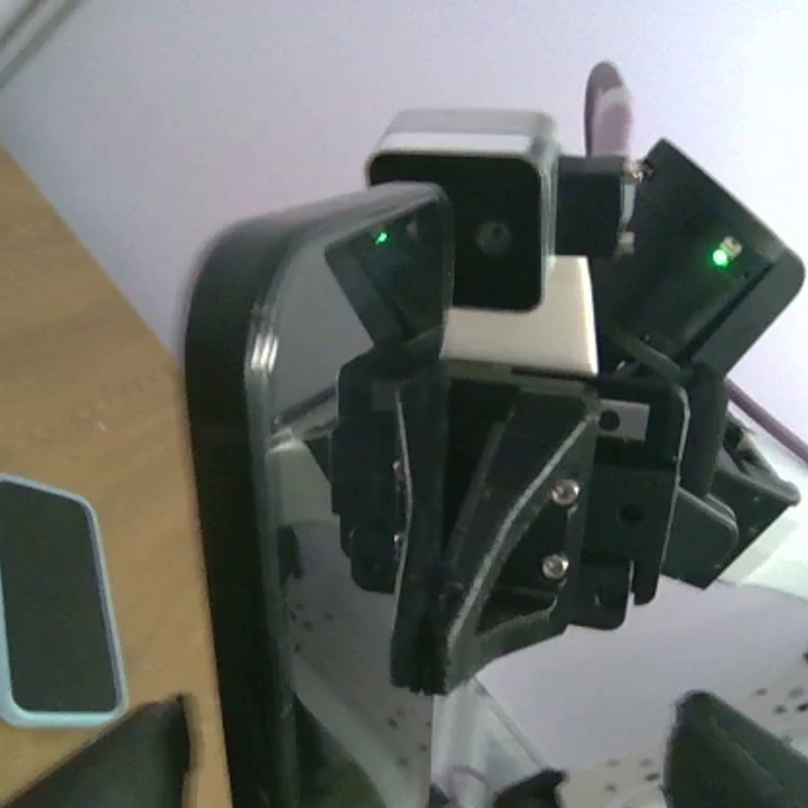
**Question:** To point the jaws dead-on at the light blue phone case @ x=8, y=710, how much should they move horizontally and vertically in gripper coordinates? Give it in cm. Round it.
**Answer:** Move 20 cm left and 19 cm down.

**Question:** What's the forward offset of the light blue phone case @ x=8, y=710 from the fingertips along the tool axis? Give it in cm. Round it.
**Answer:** Around 21 cm forward.

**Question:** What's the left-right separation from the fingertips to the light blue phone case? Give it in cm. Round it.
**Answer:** Something like 20 cm left.

